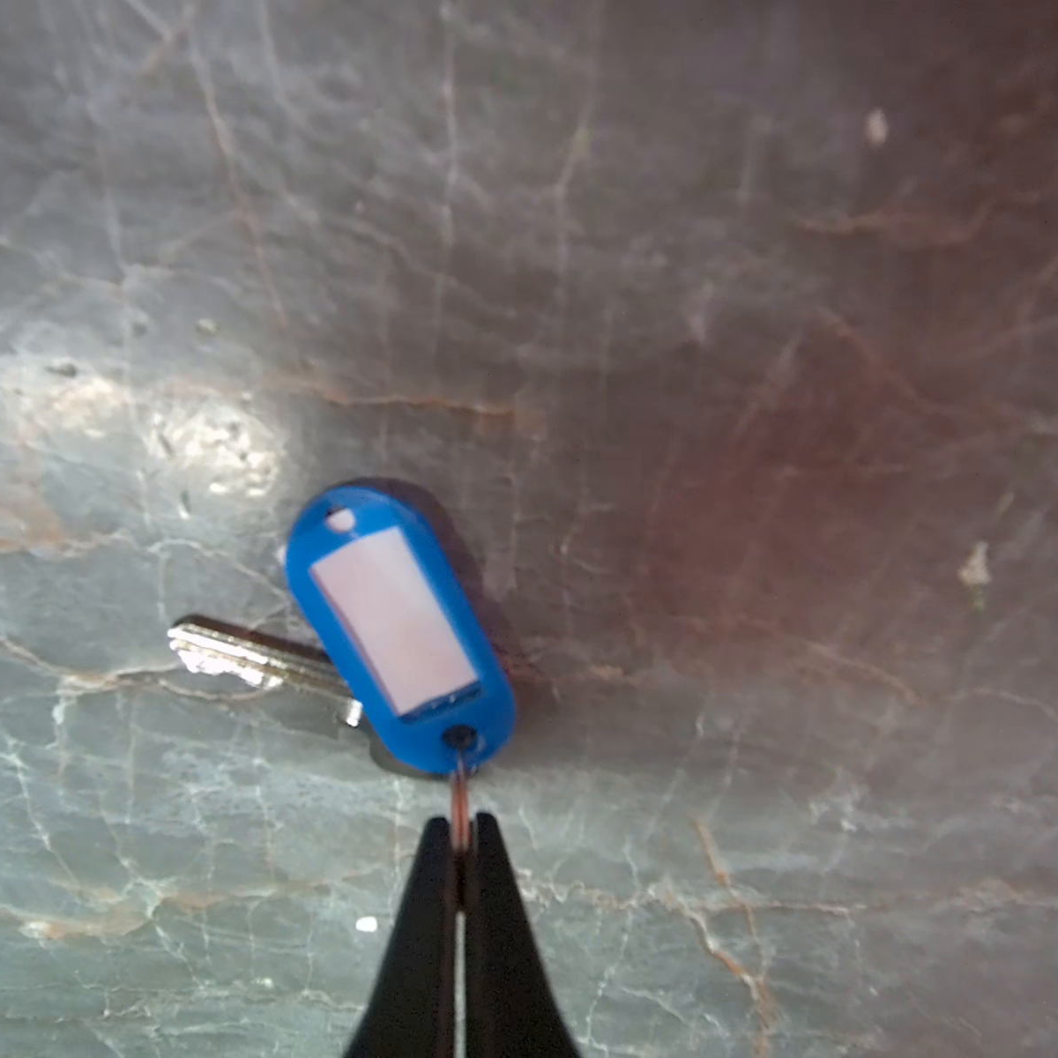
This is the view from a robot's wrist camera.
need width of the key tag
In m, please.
about 0.022 m
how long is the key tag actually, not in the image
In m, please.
about 0.048 m
